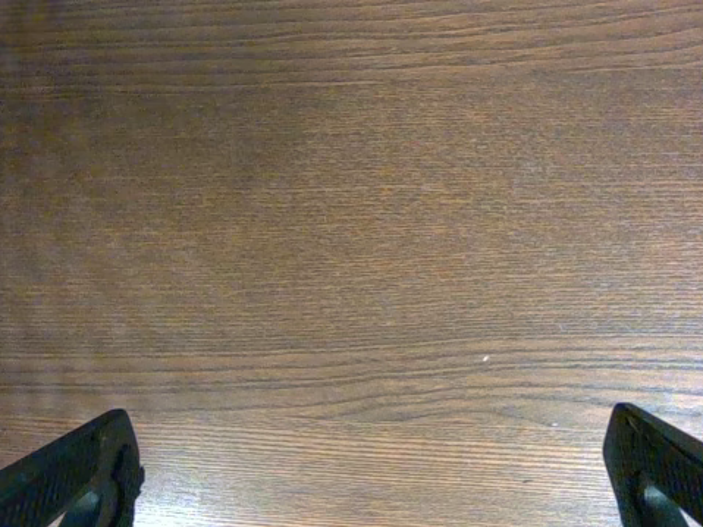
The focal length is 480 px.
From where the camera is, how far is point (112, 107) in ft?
0.878

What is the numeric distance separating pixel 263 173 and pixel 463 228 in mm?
107

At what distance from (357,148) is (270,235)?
0.063 metres

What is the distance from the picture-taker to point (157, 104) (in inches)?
10.35

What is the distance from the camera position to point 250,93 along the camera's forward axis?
9.99 inches

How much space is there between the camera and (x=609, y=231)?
221 millimetres

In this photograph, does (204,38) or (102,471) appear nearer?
(102,471)

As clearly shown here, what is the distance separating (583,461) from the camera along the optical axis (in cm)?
22.2

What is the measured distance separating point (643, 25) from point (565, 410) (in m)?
0.188

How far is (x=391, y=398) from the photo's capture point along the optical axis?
23.9 cm

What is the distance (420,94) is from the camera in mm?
238

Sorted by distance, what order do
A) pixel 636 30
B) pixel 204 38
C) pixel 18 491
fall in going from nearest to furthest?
1. pixel 18 491
2. pixel 636 30
3. pixel 204 38

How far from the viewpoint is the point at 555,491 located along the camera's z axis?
0.224m

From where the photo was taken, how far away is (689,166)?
21.5cm

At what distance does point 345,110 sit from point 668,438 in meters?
0.207

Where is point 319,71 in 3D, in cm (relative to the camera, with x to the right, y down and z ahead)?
(-1.6, -9.9, 24.7)

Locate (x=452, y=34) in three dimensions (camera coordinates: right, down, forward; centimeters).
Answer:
(5.1, -11.4, 23.5)

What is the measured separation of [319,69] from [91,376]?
0.679ft

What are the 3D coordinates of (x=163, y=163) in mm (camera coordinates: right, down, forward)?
(-101, -54, 262)

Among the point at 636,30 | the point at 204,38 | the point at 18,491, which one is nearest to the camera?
the point at 18,491

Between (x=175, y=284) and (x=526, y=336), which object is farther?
(x=175, y=284)

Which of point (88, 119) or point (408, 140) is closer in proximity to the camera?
point (408, 140)

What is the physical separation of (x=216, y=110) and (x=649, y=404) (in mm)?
262
